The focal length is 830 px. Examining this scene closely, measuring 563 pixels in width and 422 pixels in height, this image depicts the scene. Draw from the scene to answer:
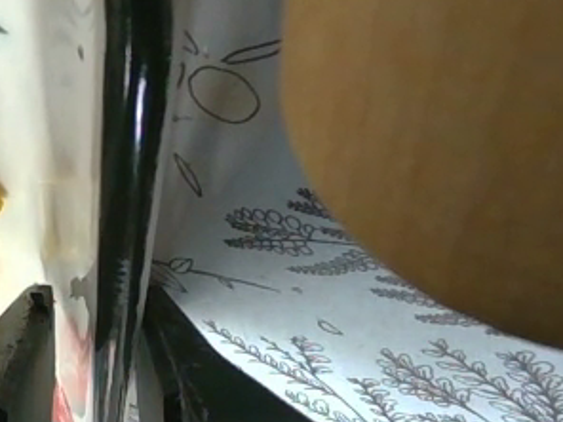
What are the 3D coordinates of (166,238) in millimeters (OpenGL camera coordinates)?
(-19, -4, -131)

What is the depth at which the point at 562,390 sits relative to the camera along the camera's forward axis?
4.97 inches

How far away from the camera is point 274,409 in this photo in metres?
0.09

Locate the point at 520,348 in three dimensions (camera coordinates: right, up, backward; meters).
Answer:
(0.031, -0.019, -0.122)

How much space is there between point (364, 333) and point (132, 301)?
0.04m

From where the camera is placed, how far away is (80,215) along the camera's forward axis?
130 mm

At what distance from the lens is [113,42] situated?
0.10m

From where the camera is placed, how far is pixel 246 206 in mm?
117

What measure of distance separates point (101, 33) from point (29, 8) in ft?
0.03

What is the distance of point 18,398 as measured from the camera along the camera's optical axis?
9.3 cm

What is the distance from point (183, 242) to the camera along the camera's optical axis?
0.13m

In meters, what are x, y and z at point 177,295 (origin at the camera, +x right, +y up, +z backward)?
(-0.019, -0.015, -0.145)

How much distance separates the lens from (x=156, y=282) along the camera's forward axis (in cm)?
14.4

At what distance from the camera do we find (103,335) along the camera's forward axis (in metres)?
0.14
